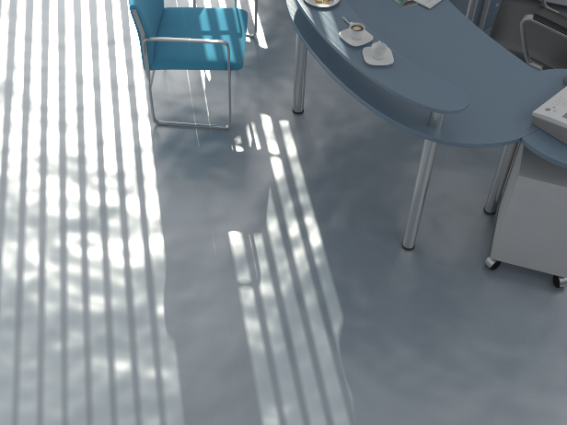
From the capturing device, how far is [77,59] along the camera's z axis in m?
4.60

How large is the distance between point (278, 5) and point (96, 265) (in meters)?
2.18

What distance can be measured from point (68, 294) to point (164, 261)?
42cm

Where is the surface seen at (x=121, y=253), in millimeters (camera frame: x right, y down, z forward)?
(-714, 182, 3691)

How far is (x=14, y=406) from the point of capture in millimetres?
3182

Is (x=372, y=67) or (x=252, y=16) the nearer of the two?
(x=372, y=67)

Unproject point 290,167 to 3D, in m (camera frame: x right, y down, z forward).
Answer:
(0.04, -0.22, 4.08)

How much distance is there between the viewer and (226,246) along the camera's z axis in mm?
3734

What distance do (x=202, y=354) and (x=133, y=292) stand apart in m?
0.44

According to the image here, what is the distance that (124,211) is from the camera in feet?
12.7

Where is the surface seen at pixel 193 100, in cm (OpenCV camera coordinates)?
(-48, -60, 440)

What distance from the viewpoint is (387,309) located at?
352 cm

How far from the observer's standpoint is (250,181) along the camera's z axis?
401cm

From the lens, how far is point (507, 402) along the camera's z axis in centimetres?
323

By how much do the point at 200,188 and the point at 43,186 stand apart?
729mm

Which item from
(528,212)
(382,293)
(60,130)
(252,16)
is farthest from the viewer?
(252,16)

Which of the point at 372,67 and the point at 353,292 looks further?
the point at 353,292

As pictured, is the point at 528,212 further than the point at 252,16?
No

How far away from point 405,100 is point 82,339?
1.62 metres

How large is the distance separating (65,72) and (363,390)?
8.03 ft

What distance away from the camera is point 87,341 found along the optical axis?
3.38 metres

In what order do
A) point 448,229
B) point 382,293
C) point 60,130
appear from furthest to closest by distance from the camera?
point 60,130
point 448,229
point 382,293

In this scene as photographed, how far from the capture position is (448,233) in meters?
3.82
